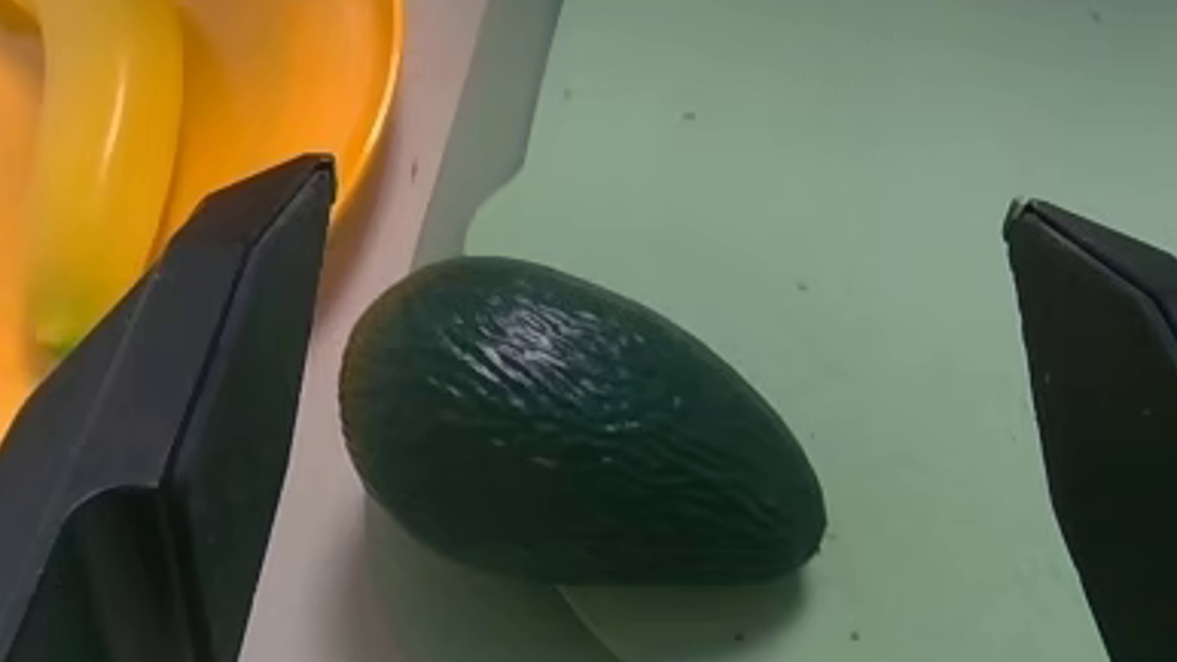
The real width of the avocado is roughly 0.052 m.
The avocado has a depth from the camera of 0.200 m.
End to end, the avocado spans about 0.090 m.
